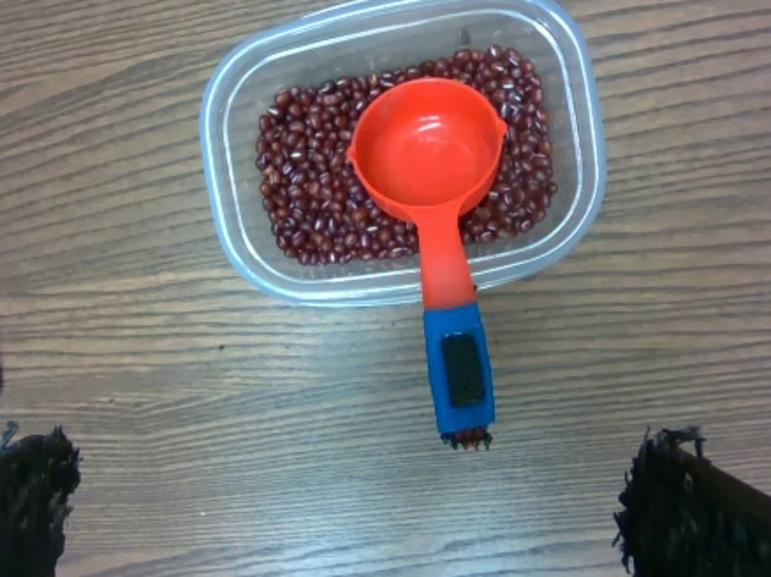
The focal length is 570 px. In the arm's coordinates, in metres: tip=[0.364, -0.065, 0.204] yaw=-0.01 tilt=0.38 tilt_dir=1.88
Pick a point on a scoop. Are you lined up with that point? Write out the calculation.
Scoop: pixel (428, 136)
Where the gripper would land: (407, 294)
Offset right in the image ≈ 0.010 m
Offset up in the image ≈ 0.078 m
Image right, in the arm's axes = (cos(yaw), sin(yaw)) = (cos(-0.01), sin(-0.01)) = (1.000, -0.010)
Image up, in the arm's axes = (-sin(yaw), cos(yaw)) = (0.010, 1.000)
Move = offset right × image right + offset up × image up = 0.010 × (1.000, -0.010) + 0.078 × (0.010, 1.000) = (0.011, 0.078) m
Goal = tip + move = (0.364, -0.065) + (0.011, 0.078) = (0.375, 0.013) m
Distance to move = √(0.011² + 0.078²) = 0.079 m
Lined up (within 0.02 m)? 0.079 ≥ 0.02, so no
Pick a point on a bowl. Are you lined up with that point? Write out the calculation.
Bowl: pixel (382, 32)
Where the gripper would land: (407, 294)
Offset right in the image ≈ -0.009 m
Offset up in the image ≈ 0.116 m
Image right, in the arm's axes = (cos(yaw), sin(yaw)) = (cos(-0.01), sin(-0.01)) = (1.000, -0.010)
Image up, in the arm's axes = (-sin(yaw), cos(yaw)) = (0.010, 1.000)
Move = offset right × image right + offset up × image up = -0.009 × (1.000, -0.010) + 0.116 × (0.010, 1.000) = (-0.008, 0.116) m
Goal = tip + move = (0.364, -0.065) + (-0.008, 0.116) = (0.356, 0.051) m
Distance to move = √((-0.008)² + 0.116²) = 0.116 m
Lined up (within 0.02 m)? 0.116 ≥ 0.02, so no
